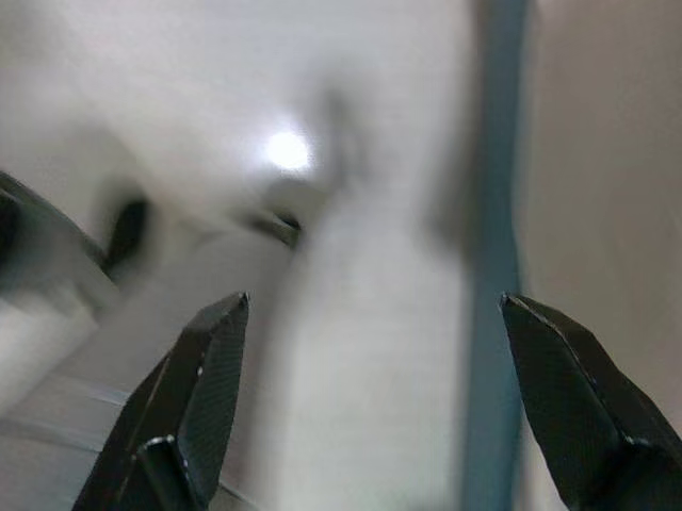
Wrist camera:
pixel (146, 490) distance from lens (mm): 65
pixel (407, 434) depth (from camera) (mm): 814
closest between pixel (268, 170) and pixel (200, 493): pixel (200, 493)
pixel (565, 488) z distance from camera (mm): 79
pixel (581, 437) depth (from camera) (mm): 76
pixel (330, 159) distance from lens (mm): 599
